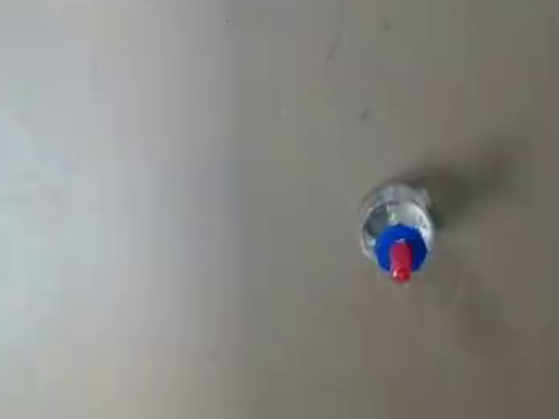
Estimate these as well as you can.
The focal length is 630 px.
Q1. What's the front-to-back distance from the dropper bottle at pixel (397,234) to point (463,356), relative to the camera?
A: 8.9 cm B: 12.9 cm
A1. B

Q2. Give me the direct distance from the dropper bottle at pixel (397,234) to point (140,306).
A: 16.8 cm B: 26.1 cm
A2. B

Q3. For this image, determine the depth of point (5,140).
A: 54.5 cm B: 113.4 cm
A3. A

